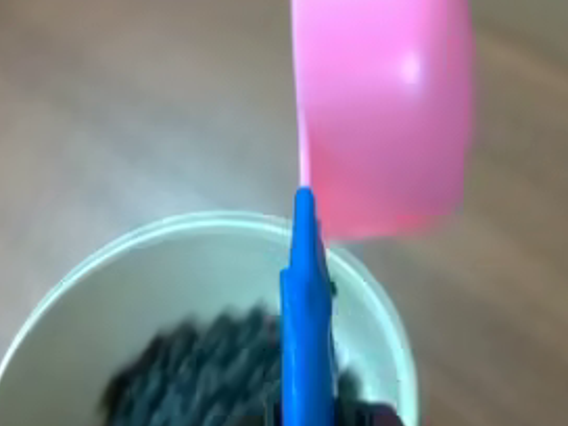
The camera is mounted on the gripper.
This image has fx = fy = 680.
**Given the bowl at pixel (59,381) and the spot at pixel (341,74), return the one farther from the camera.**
The bowl at pixel (59,381)

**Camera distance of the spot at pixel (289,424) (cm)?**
Roughly 8.1 centimetres

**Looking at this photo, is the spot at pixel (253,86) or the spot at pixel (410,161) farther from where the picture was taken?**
The spot at pixel (253,86)

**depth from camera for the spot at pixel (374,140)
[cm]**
Roughly 12.8 centimetres

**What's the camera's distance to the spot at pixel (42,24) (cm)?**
Roughly 58.6 centimetres

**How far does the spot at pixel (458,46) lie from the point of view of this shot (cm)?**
Roughly 12.8 centimetres

